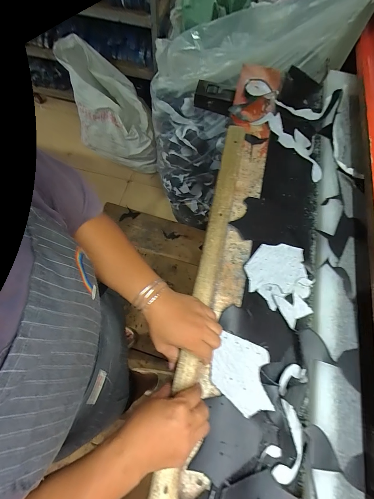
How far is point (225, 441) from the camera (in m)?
0.379
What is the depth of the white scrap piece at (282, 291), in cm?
50.6
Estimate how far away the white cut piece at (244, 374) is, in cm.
42.2
